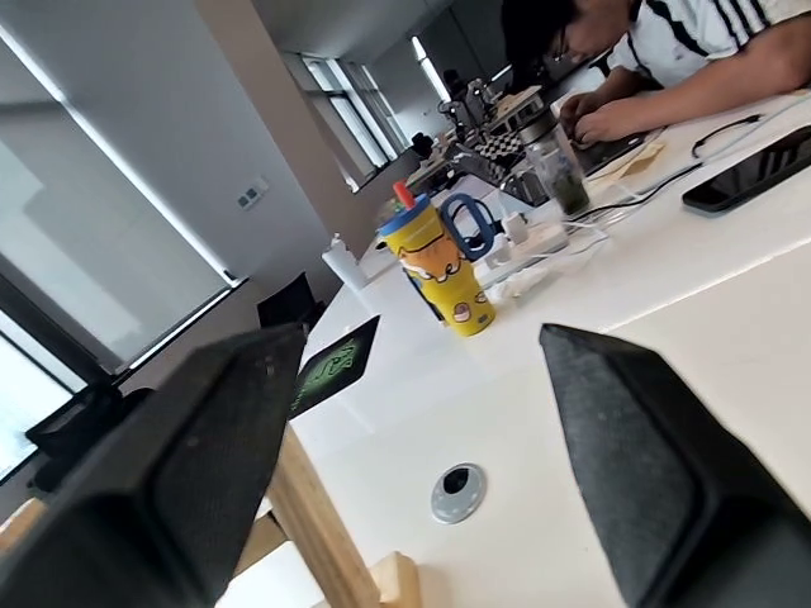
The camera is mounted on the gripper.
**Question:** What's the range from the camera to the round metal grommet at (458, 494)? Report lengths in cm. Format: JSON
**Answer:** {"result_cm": 35.1}

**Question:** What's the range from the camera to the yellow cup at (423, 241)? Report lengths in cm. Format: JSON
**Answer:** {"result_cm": 52.0}

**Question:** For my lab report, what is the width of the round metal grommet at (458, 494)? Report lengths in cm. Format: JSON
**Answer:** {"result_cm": 6.0}

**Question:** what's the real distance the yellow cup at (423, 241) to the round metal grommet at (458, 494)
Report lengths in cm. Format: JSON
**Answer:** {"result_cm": 31.7}

